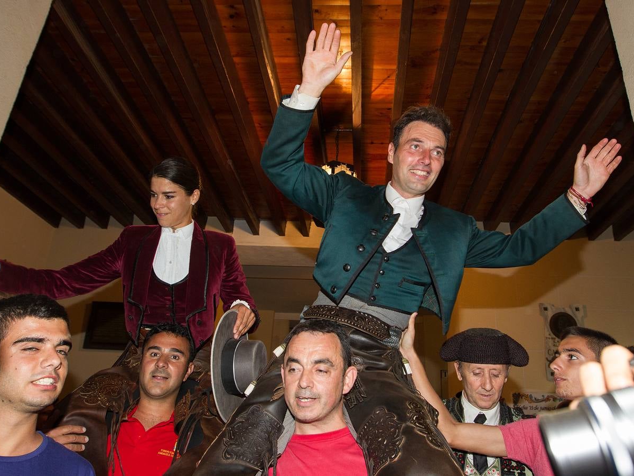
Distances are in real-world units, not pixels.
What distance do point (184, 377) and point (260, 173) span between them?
3.27 metres

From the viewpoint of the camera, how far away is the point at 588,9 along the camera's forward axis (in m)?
3.76

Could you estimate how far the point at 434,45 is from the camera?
4.10 metres

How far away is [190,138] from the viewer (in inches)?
212

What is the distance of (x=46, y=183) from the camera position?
647 centimetres

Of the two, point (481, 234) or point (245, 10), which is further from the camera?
point (245, 10)

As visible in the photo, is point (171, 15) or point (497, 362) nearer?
point (497, 362)

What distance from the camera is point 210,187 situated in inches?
236

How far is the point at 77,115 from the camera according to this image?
5084 mm

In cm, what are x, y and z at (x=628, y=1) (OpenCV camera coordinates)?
(154, -117, 275)

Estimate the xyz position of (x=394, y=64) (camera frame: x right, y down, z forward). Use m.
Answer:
(0.62, -1.37, 4.36)

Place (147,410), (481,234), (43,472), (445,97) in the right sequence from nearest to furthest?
(43,472)
(481,234)
(147,410)
(445,97)

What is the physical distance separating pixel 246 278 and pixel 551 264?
4.46 meters

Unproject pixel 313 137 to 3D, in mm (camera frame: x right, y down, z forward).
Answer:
(-39, -954, 5204)

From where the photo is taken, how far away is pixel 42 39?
4.23 meters

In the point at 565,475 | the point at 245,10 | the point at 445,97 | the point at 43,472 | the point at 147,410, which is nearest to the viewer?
the point at 565,475

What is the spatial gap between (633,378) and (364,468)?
1.23m

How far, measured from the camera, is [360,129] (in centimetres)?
492

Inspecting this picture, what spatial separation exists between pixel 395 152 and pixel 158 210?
118 centimetres

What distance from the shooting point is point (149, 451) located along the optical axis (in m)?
2.32

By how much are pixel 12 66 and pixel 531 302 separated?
19.5ft

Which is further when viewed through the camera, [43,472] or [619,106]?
[619,106]

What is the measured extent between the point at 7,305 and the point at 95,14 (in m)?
2.88
